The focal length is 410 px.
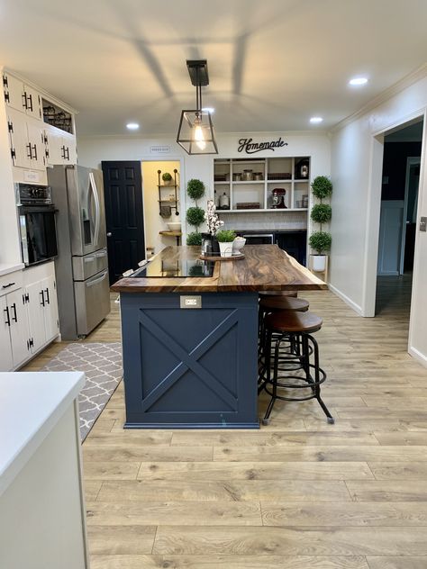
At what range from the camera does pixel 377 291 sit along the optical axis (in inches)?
269

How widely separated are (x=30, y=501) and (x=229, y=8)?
2.74m

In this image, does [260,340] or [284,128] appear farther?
[284,128]

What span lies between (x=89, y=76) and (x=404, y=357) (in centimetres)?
390

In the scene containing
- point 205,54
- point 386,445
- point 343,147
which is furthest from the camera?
point 343,147

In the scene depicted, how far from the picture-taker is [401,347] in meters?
4.15

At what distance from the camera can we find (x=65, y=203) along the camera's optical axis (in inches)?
168

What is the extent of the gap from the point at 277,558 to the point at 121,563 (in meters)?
0.63

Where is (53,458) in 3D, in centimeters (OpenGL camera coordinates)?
(-39, -43, -101)

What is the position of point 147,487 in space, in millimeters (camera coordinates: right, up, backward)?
(-341, -1046, -2123)

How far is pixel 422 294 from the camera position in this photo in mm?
3723

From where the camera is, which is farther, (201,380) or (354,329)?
(354,329)

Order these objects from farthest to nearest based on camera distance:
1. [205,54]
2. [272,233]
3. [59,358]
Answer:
1. [272,233]
2. [59,358]
3. [205,54]

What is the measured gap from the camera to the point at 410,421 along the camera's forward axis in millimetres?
2744

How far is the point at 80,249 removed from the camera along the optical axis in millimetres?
4363

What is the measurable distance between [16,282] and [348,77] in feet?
11.8

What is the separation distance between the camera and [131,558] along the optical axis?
1.69m

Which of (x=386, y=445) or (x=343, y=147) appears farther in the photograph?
(x=343, y=147)

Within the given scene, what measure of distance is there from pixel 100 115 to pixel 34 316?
292 centimetres

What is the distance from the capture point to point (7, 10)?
2479 mm

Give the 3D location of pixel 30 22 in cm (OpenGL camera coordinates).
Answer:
(-118, 169, -265)

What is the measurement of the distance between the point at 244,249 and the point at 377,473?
2.76 meters

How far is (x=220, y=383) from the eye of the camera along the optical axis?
8.57ft
